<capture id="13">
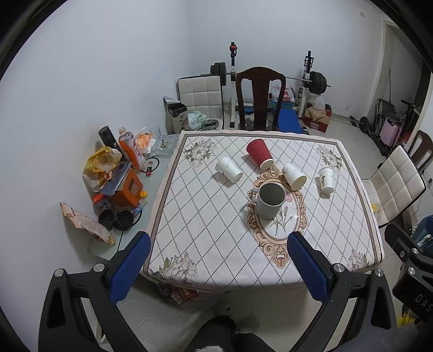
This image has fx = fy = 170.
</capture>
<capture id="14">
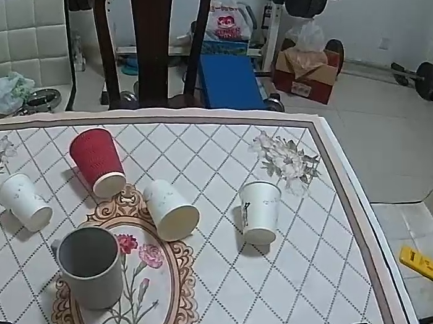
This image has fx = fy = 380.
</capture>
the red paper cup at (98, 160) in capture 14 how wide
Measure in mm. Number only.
78
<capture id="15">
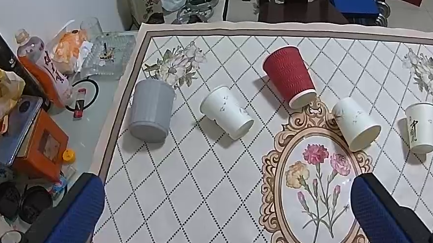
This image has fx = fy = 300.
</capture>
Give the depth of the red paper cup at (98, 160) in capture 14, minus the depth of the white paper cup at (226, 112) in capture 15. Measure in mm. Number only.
99
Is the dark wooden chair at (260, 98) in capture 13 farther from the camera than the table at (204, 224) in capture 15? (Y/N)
Y
